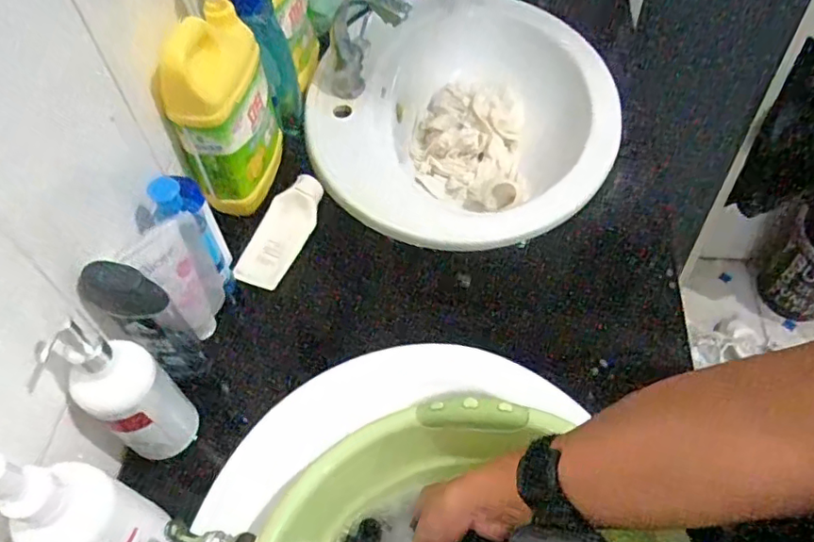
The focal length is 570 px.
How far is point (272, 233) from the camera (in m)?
0.70
